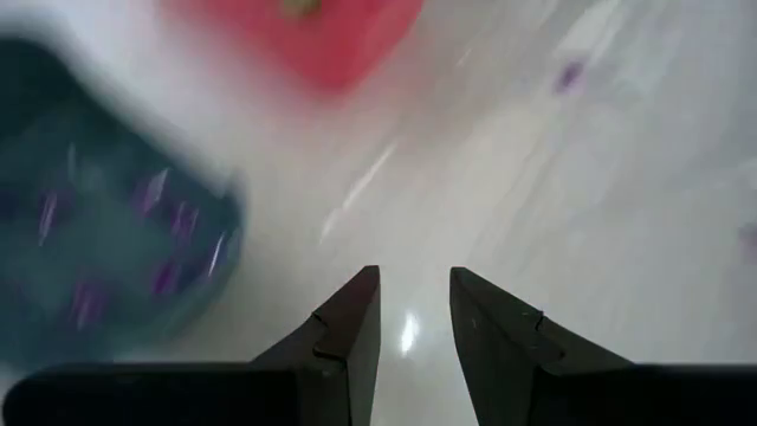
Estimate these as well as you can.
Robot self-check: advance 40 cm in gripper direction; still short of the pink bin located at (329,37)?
No.
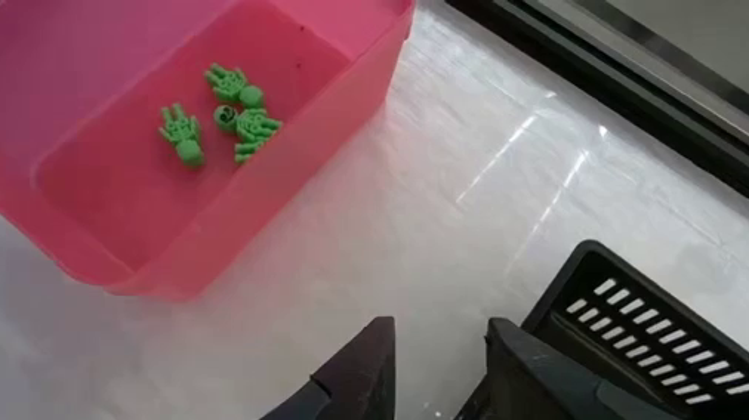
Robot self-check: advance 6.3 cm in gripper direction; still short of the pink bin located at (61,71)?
Yes.
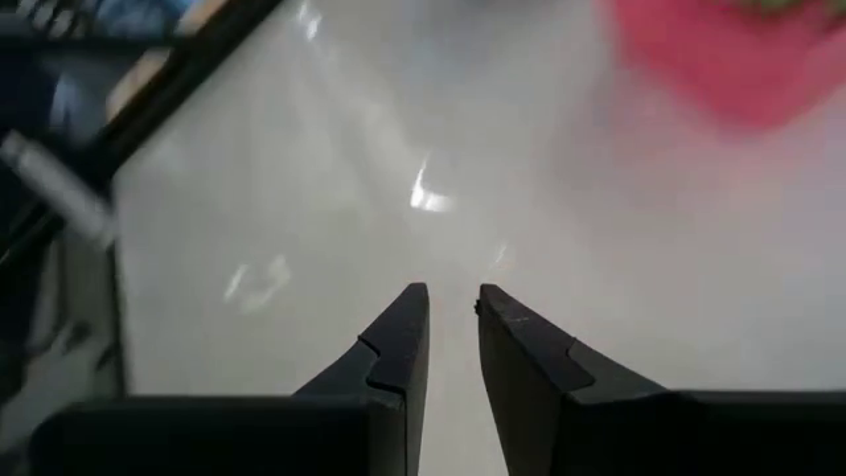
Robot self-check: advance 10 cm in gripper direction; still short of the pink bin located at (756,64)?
Yes.
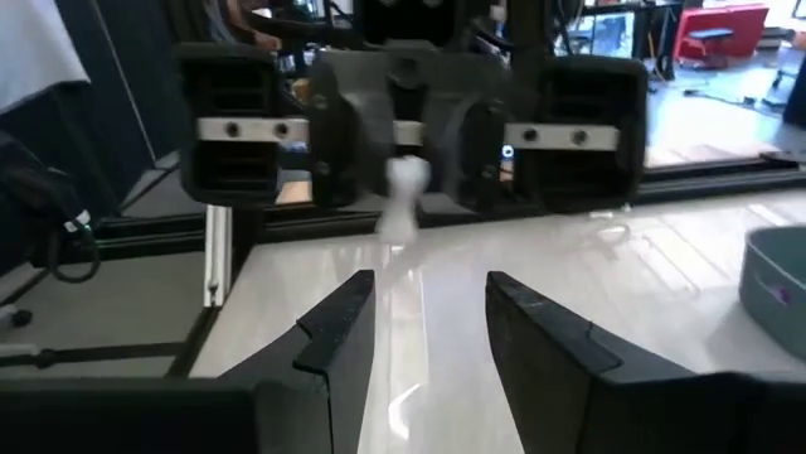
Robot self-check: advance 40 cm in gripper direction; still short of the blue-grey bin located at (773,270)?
No.
